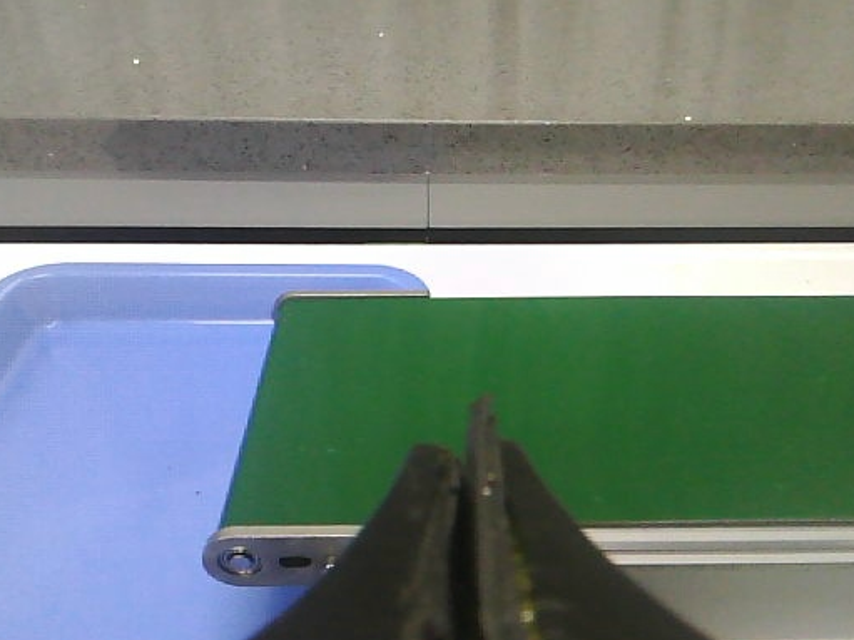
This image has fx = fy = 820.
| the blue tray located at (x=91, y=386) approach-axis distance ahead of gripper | 32.0 cm |
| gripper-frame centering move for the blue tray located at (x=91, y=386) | left 20.0 cm, then down 12.8 cm |
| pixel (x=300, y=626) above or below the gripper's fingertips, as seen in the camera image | below |
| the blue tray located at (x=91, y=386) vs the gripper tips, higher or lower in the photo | higher |
